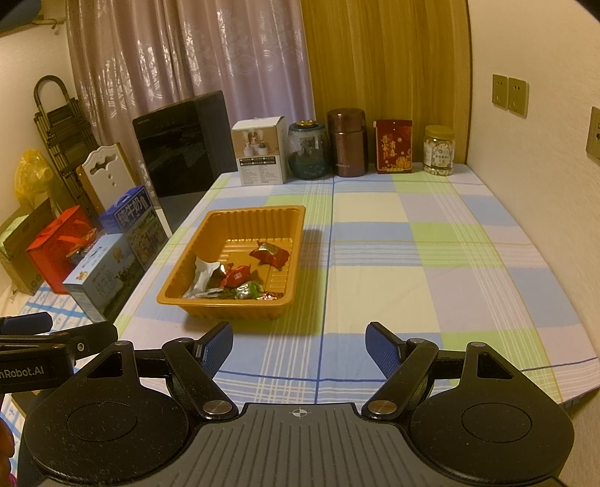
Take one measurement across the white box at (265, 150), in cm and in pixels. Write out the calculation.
True size ≈ 14.8 cm
Edge pixels: (234, 152), (286, 149)
Size in pixels = √((286 - 234)² + (152 - 149)²) = 52 px
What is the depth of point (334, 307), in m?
0.43
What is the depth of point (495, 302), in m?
0.38
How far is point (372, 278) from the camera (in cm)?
46.9
